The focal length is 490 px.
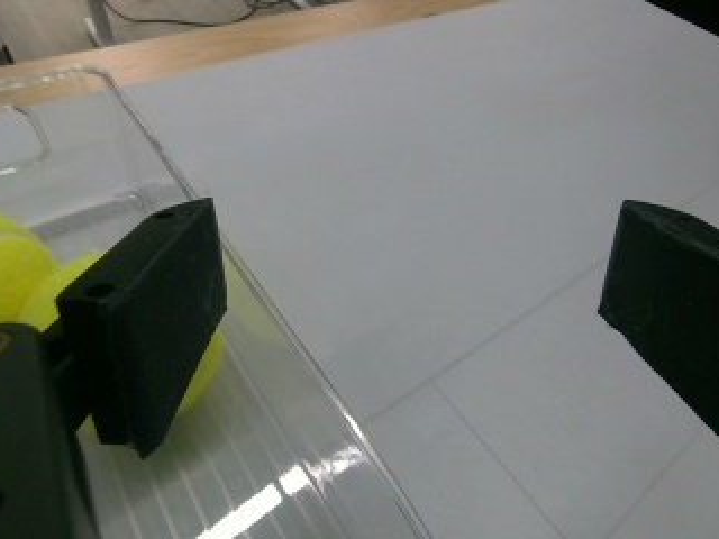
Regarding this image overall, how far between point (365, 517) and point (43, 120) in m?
0.23

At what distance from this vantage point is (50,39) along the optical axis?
1679mm

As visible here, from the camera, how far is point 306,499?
185 millimetres

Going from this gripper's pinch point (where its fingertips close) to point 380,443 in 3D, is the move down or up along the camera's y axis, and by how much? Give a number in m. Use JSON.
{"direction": "down", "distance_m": 0.077}

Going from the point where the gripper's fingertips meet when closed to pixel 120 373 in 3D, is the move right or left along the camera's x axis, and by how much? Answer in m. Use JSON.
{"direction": "left", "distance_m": 0.044}

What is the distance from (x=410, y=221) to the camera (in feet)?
0.94

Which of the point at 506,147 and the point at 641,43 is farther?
the point at 641,43

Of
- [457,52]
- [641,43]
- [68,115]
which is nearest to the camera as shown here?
[68,115]

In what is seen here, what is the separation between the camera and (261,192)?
29.3cm

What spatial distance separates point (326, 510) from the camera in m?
0.18

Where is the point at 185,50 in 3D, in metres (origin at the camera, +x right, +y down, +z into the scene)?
(-0.153, -0.194, 0.438)

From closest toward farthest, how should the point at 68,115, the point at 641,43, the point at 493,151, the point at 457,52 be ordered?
1. the point at 68,115
2. the point at 493,151
3. the point at 457,52
4. the point at 641,43

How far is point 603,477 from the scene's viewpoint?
20.1 centimetres

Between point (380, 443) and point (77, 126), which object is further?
point (77, 126)

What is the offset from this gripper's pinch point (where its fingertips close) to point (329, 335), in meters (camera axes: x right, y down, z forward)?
(-0.024, 0.036, 0.125)

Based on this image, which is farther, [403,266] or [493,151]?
[493,151]

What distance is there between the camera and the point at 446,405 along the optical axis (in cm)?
21.5

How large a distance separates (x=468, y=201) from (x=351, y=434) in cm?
20.9

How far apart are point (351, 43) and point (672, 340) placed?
40.7 centimetres

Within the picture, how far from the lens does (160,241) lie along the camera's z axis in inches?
3.23

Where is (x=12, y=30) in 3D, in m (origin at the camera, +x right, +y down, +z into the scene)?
(-1.161, -0.803, 1.686)

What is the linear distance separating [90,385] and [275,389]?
14.5cm

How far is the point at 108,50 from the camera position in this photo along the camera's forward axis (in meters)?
0.43

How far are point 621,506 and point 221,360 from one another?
0.18 m

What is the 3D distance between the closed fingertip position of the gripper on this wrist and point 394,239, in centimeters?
17.0

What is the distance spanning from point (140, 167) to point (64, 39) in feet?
5.92

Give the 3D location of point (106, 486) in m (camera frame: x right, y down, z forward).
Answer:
(-0.092, 0.079, 0.182)
